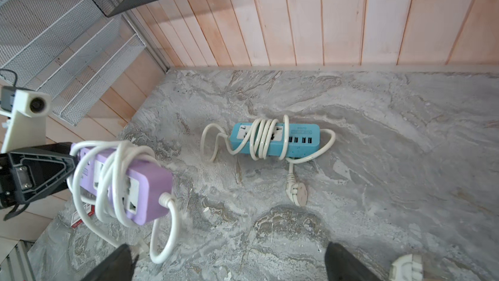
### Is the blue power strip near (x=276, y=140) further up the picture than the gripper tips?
yes

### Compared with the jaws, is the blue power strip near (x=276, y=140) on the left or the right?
right

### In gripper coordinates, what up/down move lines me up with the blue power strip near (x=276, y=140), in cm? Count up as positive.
-6.9

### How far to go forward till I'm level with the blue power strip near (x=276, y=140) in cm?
25.8

